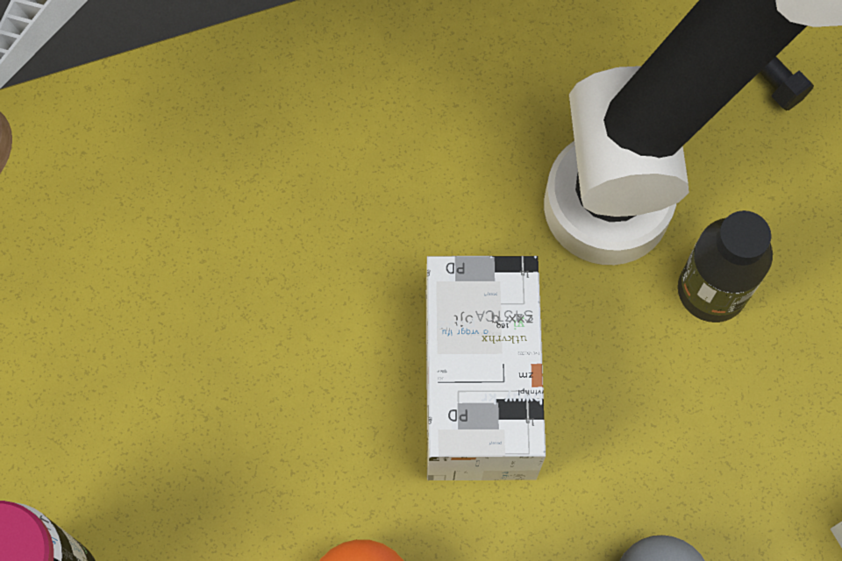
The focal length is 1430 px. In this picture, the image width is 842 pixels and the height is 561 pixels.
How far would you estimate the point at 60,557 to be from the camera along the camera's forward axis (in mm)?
765

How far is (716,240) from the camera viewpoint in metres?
0.857

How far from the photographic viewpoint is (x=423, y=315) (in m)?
0.929

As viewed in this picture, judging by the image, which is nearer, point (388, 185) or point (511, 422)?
point (511, 422)

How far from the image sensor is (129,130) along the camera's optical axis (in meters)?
0.972

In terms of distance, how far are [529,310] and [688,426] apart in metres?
0.135

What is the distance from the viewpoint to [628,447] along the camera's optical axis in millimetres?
900

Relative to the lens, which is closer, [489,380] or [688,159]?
[489,380]

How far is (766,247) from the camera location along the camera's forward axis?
842 millimetres

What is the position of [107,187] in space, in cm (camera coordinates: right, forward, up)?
(-20.9, 95.8, 6.2)

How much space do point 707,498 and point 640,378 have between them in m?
0.086

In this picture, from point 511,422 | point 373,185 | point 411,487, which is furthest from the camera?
point 373,185

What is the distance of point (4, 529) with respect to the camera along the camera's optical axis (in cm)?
75.1

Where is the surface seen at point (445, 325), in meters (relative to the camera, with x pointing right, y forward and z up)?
(0.014, 0.855, -0.027)

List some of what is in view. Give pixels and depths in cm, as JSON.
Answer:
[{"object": "bottle", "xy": [726, 266], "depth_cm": 85.7}]

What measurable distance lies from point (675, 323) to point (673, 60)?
0.229 metres

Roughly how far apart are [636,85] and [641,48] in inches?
8.33

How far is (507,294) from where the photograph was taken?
0.862m
